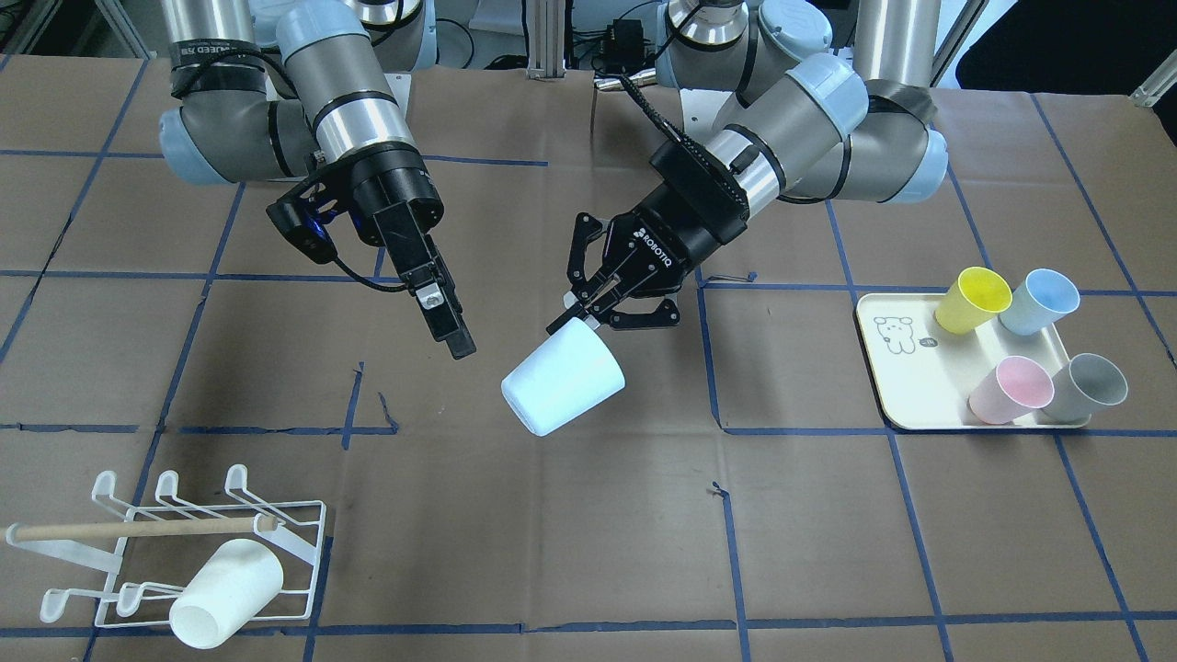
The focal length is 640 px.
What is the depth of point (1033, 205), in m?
1.094
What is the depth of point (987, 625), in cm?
76.0
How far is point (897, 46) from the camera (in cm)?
61.3
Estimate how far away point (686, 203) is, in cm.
52.3
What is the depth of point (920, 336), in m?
0.952
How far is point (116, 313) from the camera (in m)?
0.908
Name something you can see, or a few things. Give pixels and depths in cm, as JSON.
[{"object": "aluminium frame post", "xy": [545, 18], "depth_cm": 109.2}]
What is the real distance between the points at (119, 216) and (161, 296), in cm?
18.3
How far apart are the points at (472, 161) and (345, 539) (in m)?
0.632
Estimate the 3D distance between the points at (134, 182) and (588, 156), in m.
0.738
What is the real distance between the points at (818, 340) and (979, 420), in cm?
23.5
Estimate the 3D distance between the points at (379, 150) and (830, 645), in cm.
71.3
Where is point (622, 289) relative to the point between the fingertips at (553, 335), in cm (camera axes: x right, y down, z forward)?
6.0, -3.9, -1.6
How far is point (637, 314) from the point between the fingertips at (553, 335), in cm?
7.5
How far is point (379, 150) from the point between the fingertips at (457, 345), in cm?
17.2
